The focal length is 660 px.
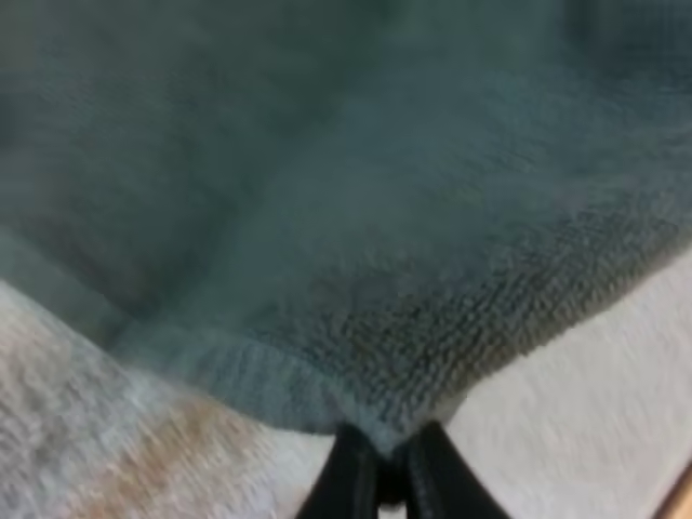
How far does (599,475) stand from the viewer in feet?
0.84

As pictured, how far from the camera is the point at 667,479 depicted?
26.1 cm

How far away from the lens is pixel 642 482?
10.18 inches

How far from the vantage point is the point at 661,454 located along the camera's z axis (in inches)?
10.31

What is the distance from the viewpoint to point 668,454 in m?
0.26

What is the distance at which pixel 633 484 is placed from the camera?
0.845 feet

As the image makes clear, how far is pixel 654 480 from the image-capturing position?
0.26m
